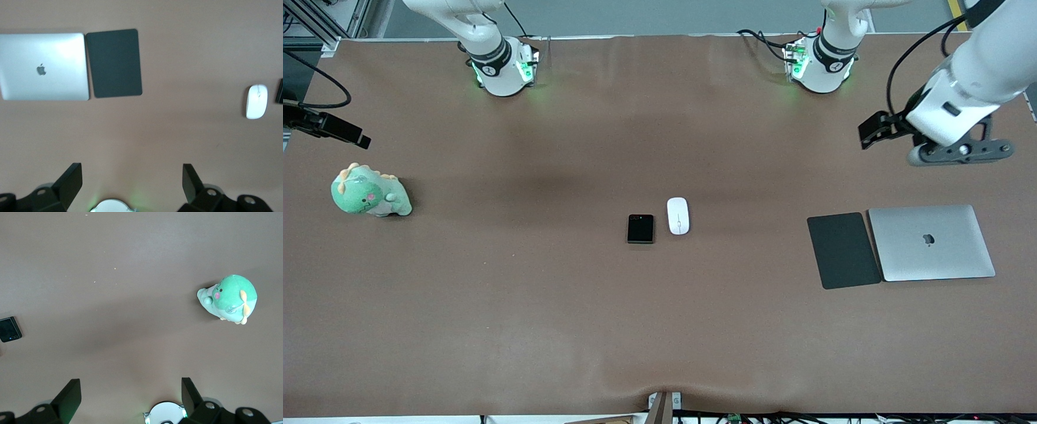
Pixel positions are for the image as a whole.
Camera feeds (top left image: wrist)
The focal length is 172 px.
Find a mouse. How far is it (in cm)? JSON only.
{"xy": [256, 101], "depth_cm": 54.3}
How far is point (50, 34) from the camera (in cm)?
52.2
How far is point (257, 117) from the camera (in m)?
0.568
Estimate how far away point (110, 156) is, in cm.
63.7
